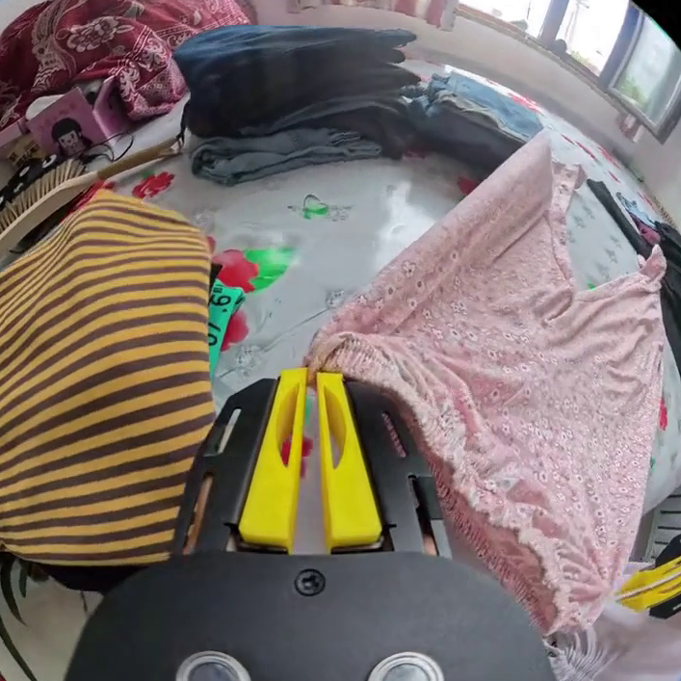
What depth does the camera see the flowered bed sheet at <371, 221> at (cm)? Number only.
43.8
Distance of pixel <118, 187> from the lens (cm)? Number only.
44.3
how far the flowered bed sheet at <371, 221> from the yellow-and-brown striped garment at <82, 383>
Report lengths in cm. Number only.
44.5
